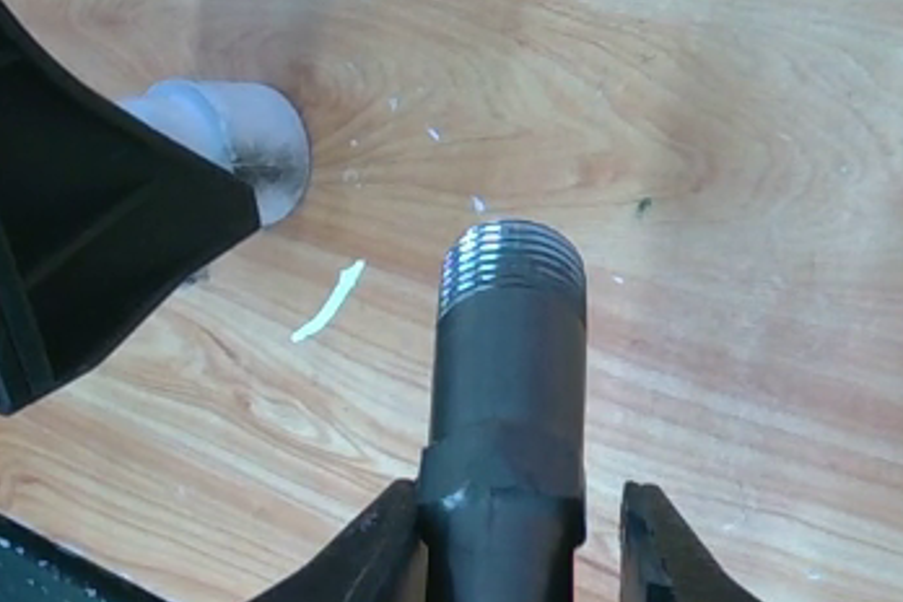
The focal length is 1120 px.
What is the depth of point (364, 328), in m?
0.292
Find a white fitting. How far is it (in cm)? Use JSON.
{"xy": [229, 118], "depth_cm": 26.9}
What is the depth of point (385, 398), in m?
0.292
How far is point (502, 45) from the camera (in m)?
0.259
